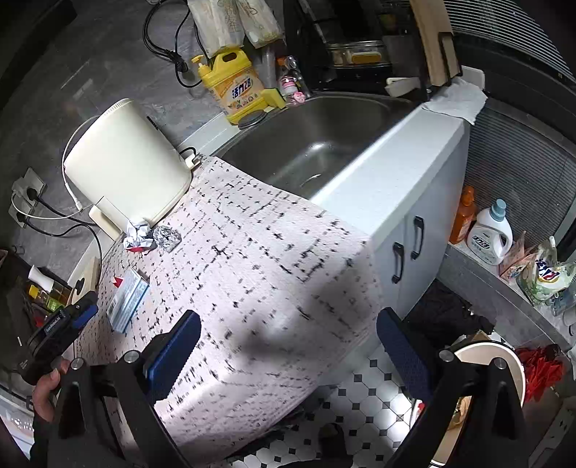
> What's the camera depth reading for the spot at (366, 122), in metres?
0.430 m
> Which sits closer to the camera, the spot at (297, 56) or the spot at (346, 404), in this frame?
the spot at (297, 56)
> Depth comparison between the spot at (216, 181) and the spot at (438, 301): which is farther?
the spot at (438, 301)
> Need to know the nearer one: the spot at (180, 394) or the spot at (432, 139).
the spot at (180, 394)
